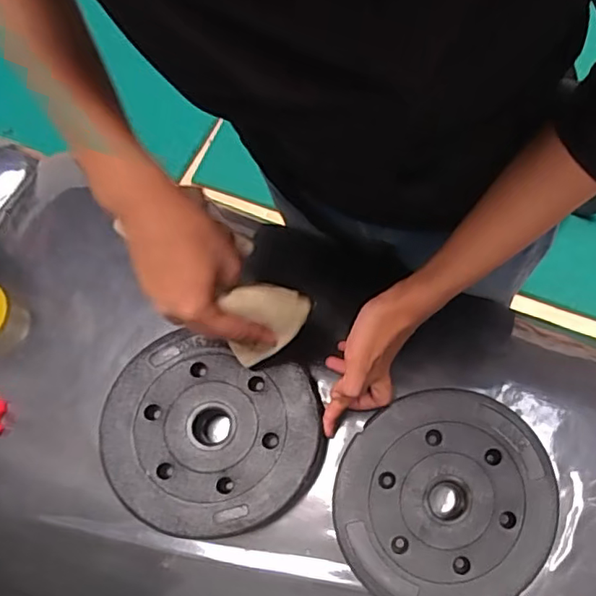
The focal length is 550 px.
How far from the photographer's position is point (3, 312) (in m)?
0.61

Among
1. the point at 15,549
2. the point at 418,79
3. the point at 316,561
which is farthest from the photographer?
the point at 15,549

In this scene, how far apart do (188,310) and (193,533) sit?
0.655 feet

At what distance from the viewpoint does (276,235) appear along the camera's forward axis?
0.69 m

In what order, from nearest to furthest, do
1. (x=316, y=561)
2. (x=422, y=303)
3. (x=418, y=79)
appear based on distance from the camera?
(x=418, y=79), (x=422, y=303), (x=316, y=561)

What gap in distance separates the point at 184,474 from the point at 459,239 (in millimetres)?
303

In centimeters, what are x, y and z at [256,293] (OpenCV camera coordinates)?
(-2.5, 0.1, 43.7)

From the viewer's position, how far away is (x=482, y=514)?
42.6 centimetres

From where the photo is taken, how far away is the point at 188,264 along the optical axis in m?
0.40

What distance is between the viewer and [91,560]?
530 mm

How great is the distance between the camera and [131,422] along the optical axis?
0.51m

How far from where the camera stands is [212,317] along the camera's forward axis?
421mm

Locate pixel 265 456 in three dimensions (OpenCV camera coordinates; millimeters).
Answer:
(-23, 141, 483)

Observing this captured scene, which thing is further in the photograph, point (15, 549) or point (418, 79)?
point (15, 549)

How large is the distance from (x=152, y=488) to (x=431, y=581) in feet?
0.81

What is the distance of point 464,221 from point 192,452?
0.985ft

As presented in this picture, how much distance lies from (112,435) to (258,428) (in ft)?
0.40

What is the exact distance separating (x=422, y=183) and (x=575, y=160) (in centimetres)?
10.4

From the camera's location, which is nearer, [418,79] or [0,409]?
[418,79]

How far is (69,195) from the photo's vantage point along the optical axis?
2.288 feet

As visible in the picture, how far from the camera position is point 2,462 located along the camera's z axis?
0.55m

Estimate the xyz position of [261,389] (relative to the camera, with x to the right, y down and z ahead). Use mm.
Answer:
(-26, 84, 504)
